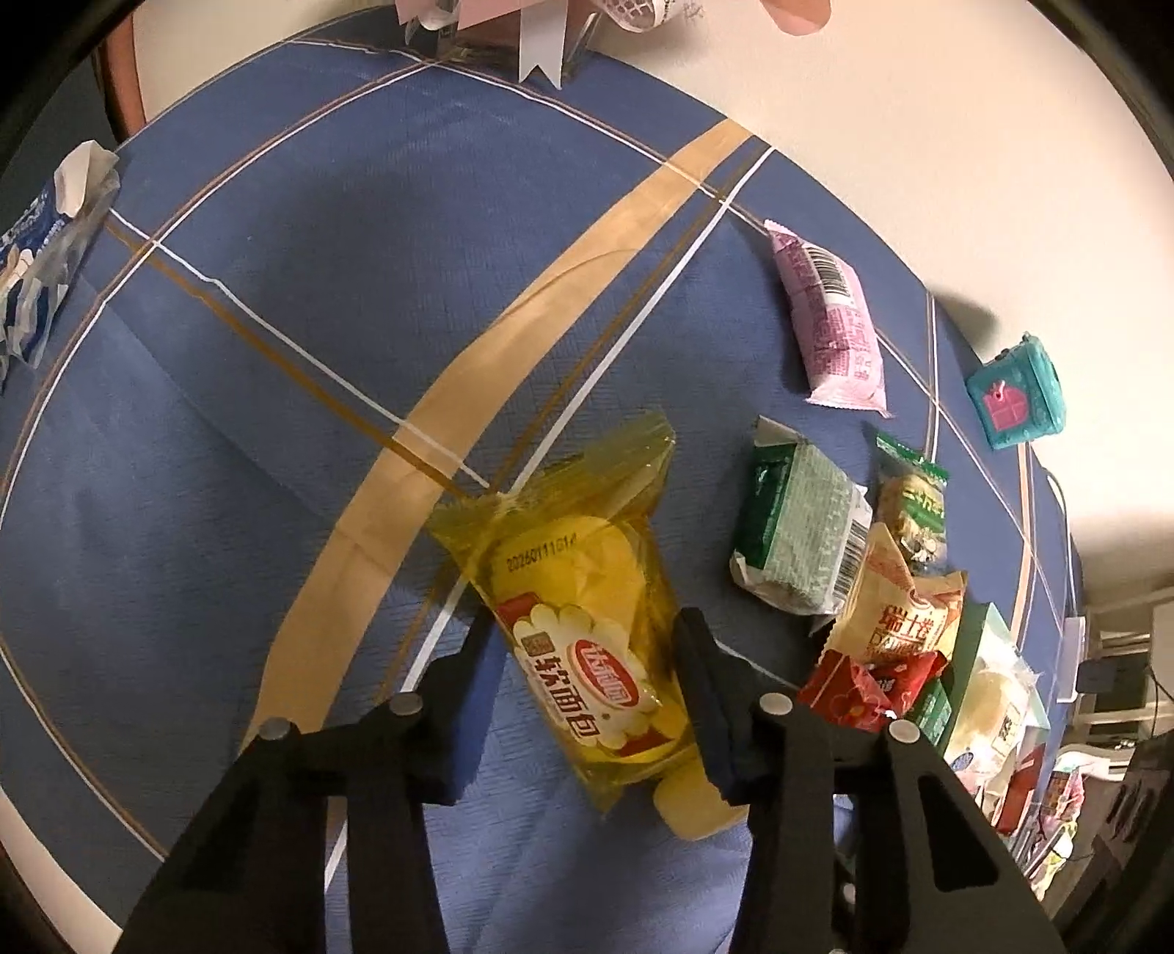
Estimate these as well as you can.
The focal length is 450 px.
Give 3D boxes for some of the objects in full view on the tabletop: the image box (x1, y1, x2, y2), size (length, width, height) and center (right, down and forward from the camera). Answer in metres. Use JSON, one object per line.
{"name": "small green snack packet", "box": [730, 417, 872, 615], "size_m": [0.069, 0.058, 0.026], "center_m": [0.085, 0.018, 0.165]}

